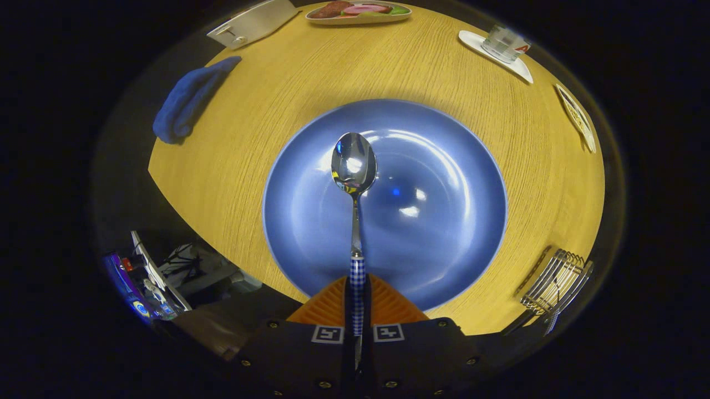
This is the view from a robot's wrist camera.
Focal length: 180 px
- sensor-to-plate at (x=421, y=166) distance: 148 mm
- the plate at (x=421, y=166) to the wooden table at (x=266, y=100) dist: 200 mm
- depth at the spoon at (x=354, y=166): 143 mm
